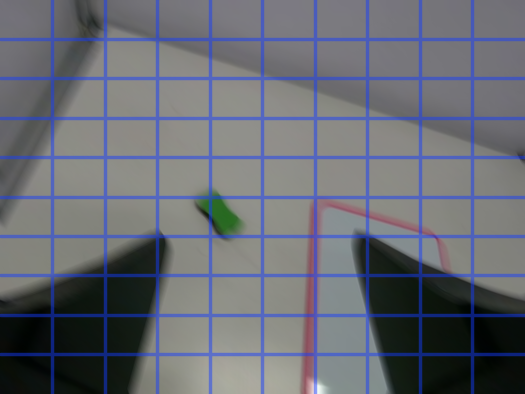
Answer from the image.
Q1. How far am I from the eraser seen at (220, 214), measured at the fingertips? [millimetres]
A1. 362 millimetres

